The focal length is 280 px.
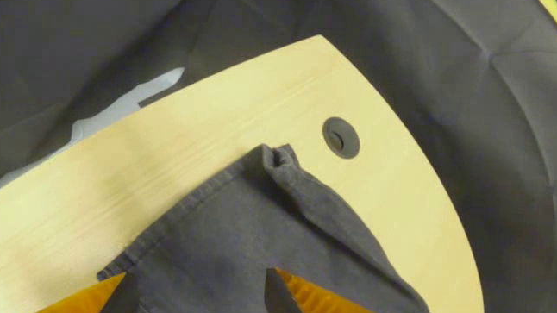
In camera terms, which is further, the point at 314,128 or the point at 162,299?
the point at 314,128

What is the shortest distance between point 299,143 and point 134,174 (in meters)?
0.167

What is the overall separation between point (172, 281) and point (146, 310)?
36 millimetres

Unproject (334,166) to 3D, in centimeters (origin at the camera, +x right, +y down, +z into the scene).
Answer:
(6.3, 1.2, 30.1)

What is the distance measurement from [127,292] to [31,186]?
0.134m

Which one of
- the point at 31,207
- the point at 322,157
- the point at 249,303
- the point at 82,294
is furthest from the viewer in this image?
the point at 322,157

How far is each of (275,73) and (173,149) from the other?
15.9cm

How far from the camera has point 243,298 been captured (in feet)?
0.672

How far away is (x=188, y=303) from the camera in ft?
0.596

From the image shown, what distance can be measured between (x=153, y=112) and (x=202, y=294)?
18.4 centimetres

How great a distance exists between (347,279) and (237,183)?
6.29 inches

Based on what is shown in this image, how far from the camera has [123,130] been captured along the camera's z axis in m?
0.205

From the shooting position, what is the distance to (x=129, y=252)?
0.170 meters

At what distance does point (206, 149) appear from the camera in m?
0.238

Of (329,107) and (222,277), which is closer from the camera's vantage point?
(222,277)

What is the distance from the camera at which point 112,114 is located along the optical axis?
858 millimetres

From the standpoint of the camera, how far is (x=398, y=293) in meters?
0.275

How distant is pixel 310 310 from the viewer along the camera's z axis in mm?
99

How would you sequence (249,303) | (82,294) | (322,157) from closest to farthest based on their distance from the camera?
(82,294) → (249,303) → (322,157)

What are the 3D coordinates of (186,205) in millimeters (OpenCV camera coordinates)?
(-71, 44, 204)

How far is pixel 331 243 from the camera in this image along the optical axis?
256mm

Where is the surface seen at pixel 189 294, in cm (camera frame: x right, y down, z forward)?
(-6.3, 12.5, 18.5)

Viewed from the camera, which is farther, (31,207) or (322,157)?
(322,157)
